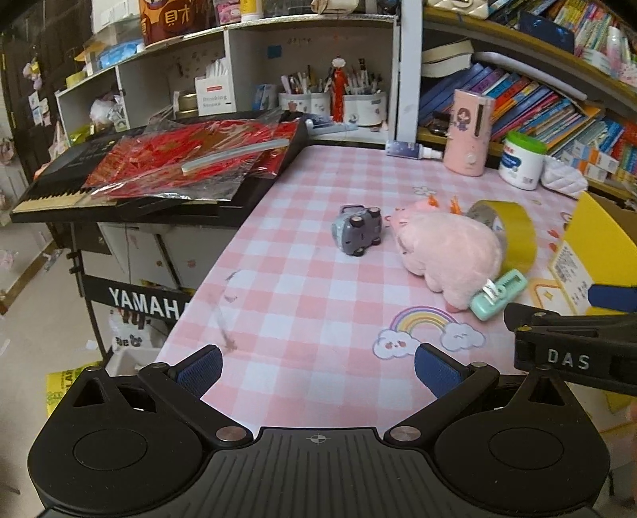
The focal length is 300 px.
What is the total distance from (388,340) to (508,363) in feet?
0.374

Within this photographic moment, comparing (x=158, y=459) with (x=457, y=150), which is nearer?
(x=158, y=459)

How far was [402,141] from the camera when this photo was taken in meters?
0.562

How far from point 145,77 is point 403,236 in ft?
3.198

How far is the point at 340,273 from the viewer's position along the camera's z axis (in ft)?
1.005

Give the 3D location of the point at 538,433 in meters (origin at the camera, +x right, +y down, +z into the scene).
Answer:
(0.052, 0.038, 0.049)

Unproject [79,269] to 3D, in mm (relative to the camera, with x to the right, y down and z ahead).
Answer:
(-903, -21, 853)

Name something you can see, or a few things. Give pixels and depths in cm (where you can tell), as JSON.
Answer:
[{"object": "mint green correction-tape dispenser", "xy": [498, 294], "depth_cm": 22.6}, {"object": "black Yamaha keyboard", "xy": [71, 187], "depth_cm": 53.8}, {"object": "pink checked tablecloth", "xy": [302, 303], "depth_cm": 27.8}, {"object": "open yellow cardboard box", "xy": [597, 255]}, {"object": "pink plush toy", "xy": [450, 249], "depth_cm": 23.9}, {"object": "small spray bottle", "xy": [410, 151], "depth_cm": 53.6}]

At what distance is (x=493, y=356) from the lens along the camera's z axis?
22.4cm

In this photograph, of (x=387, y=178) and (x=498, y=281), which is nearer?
(x=498, y=281)

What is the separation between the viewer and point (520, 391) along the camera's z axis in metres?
0.068

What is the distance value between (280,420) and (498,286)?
215 millimetres

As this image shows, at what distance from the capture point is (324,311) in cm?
27.0

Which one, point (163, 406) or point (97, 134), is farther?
point (97, 134)

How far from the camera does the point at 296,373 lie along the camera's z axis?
224mm

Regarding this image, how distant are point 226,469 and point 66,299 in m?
1.953

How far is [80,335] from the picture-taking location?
3.688 ft

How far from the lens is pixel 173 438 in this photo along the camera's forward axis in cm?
5.4
